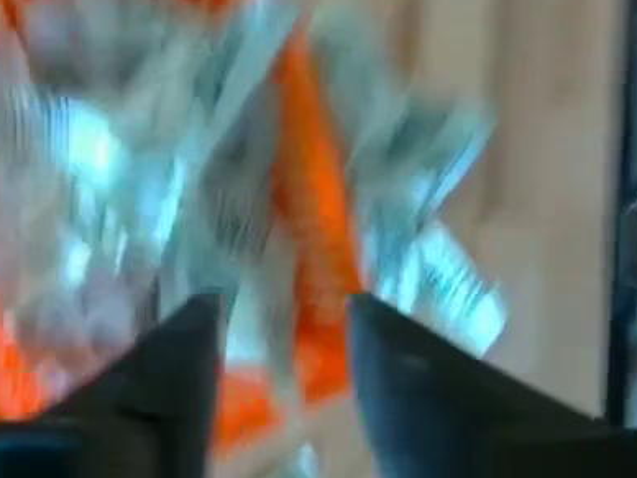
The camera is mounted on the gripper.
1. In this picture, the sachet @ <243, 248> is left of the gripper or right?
Left
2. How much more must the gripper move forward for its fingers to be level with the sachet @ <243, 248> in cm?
5.2 cm
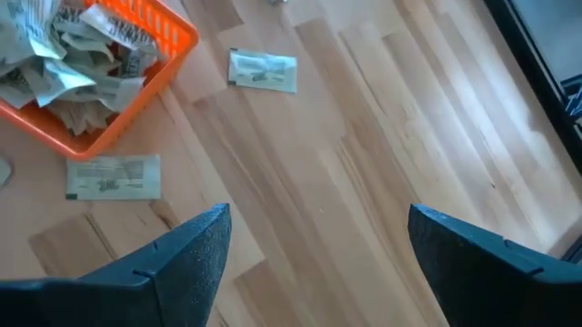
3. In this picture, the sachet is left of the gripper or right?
Left
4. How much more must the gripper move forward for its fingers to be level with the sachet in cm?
10.5 cm
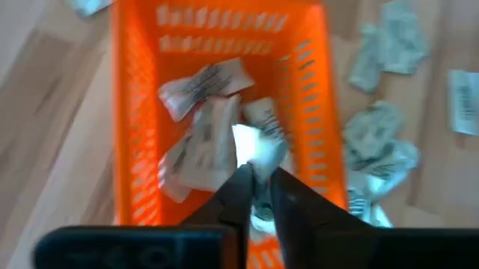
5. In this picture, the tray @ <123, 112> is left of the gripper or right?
Left
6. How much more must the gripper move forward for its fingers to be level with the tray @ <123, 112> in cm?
0.8 cm
